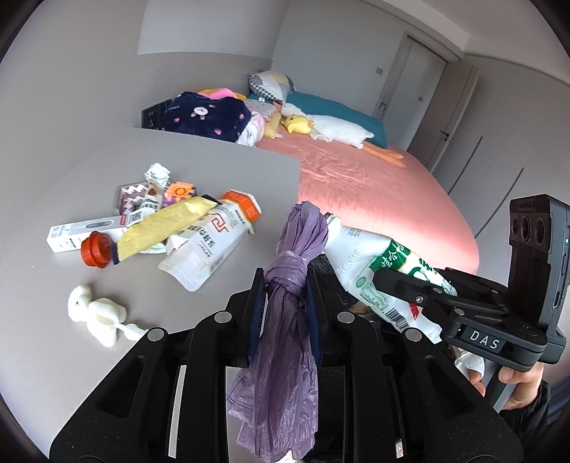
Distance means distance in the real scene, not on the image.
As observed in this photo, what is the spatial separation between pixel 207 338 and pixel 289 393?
4.0 cm

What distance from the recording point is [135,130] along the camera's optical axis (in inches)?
18.18

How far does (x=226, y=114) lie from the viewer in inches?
23.59

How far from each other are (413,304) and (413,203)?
4.242 feet

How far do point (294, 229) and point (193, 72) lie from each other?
3.047 feet

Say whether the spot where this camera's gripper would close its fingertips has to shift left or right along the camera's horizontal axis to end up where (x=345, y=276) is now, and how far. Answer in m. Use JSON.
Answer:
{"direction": "right", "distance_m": 0.045}

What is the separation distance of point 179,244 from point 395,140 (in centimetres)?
471.0

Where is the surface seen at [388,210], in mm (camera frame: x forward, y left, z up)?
(1062, -538, 84)

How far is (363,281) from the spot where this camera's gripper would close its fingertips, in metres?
0.064

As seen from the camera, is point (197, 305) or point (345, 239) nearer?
point (345, 239)

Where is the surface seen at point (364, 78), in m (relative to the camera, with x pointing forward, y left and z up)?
(2.391, -1.086, 2.059)

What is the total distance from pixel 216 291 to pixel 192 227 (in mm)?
78

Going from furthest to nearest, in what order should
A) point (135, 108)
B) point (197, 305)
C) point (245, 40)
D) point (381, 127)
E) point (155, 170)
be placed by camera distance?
point (381, 127) → point (245, 40) → point (135, 108) → point (155, 170) → point (197, 305)

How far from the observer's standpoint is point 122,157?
36.0 centimetres

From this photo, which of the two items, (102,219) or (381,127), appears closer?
(102,219)

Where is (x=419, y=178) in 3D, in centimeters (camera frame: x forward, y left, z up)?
(156.6, -111.2, 40.0)

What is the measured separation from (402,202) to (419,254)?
1.066 feet

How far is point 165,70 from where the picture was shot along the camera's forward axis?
1.634ft

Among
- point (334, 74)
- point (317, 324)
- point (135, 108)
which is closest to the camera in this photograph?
point (317, 324)

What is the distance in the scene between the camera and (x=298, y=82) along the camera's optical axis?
2506mm

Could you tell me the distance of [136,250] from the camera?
0.630 feet

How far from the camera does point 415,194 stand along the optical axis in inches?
51.77

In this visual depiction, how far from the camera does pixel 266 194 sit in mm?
387

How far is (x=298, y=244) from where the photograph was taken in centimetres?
12.3

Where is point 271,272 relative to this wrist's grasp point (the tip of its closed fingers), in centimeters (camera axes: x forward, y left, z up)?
(-2.6, 0.7, 1.2)

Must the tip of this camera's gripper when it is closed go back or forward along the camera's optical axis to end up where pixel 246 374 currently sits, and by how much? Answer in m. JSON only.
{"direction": "back", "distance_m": 0.050}

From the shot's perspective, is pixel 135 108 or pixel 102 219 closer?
pixel 102 219
